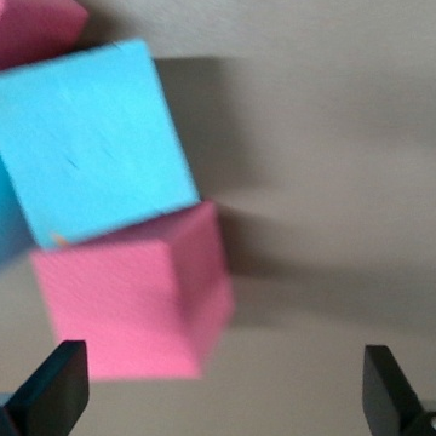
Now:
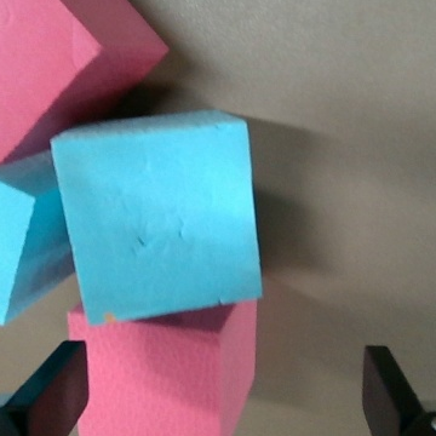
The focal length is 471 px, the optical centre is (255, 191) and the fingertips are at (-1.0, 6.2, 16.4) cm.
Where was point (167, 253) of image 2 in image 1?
[99, 171]
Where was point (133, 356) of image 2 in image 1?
[97, 284]
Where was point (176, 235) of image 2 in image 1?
[103, 153]
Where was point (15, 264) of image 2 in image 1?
out of view
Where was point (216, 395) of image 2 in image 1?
[179, 304]
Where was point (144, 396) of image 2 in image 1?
[116, 321]
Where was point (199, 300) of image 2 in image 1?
[136, 209]
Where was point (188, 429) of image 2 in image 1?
[163, 344]
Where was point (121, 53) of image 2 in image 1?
[33, 10]
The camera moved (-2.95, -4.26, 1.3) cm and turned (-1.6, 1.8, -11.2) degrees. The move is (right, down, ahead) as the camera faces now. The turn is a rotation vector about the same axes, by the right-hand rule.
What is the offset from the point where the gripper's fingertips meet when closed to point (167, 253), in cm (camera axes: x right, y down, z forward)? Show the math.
Same point in image 1: (99, 171)
Lens distortion: small
Without the rotation = (99, 171) rotated by (1.6, -1.8, 11.2) degrees = (90, 126)
Shift in y = 126 − 253 = -127 px
Pixels from centre = 126 − 191 = -65 px
Depth = (focal length × move down − pixels from centre × move ahead) ÷ shift = (471 × (-4.26) − (-65) × 1.3) ÷ (-127) = (-2006.46 − (-84.5)) ÷ (-127) = -1921.96 ÷ (-127) = 15.1 cm
Right of the camera = (x − centre x) × depth ÷ focal length = (167 − 255) × 15.1 ÷ 471 = -2.8 cm
Down from the camera = (y − centre y) × depth ÷ focal length = (253 − 191) × 15.1 ÷ 471 = 2.0 cm
Offset = (right, down, depth) − fingertips = (-2.8, 2.0, 15.1) − (-1.0, 6.2, 16.4) = (-1.8, -4.2, -1.3) cm
If I closed now, would that point be between the fingertips? no
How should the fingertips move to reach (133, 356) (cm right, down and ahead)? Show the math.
Same point in image 1: (97, 284)
Lens distortion: small
Without the rotation = (97, 284) rotated by (1.6, -1.8, 11.2) degrees = (67, 237)
Shift in y = 237 − 356 = -119 px
Pixels from centre = 237 − 191 = 46 px
Depth = (focal length × move down − pixels from centre × move ahead) ÷ shift = (471 × (-4.26) − 46 × 1.3) ÷ (-119) = (-2006.46 − 59.8) ÷ (-119) = -2066.26 ÷ (-119) = 17.4 cm
Right of the camera = (x − centre x) × depth ÷ focal length = (133 − 255) × 17.4 ÷ 471 = -4.5 cm
Down from the camera = (y − centre y) × depth ÷ focal length = (356 − 191) × 17.4 ÷ 471 = 6.1 cm
Offset = (right, down, depth) − fingertips = (-4.5, 6.1, 17.4) − (-1.0, 6.2, 16.4) = (-3.5, -0.1, 1.0) cm
If I closed now, would that point be between the fingertips? maybe
